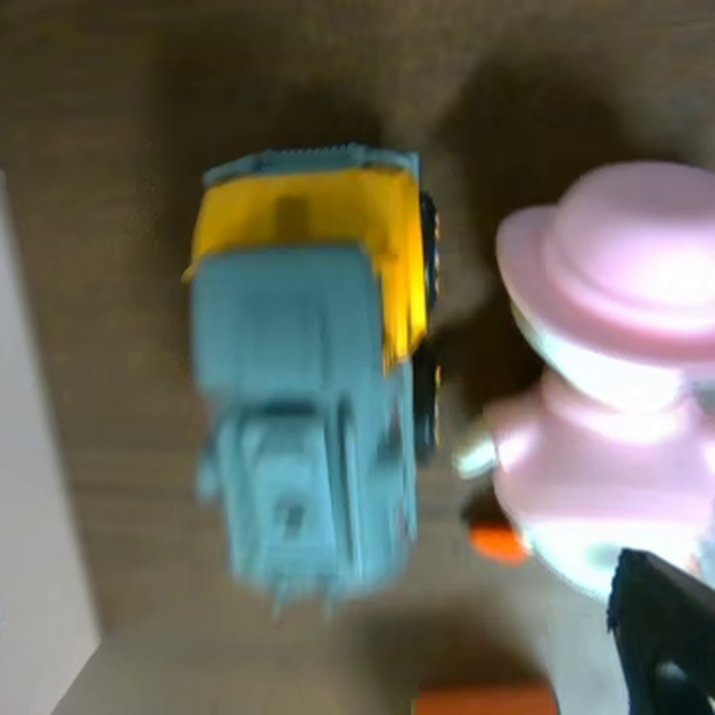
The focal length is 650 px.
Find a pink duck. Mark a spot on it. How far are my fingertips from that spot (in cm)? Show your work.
Where the fingertips would meet: pixel (284, 591), depth ≈ 9.5 cm
Pink duck: pixel (670, 294), depth ≈ 12.8 cm
Forward = object depth - fingertip depth = 12.8 - 9.5 = 3.3 cm
Right of the fingertips ≈ 7.7 cm
Down from the fingertips ≈ -4.7 cm
Distance = sqrt(forward^2 + right^2 + down^2) = sqrt(3.3^2 + 7.7^2 + (-4.7)^2) = 9.6 cm
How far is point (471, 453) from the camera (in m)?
0.177
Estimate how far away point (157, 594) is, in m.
0.247
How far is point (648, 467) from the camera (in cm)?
15.1
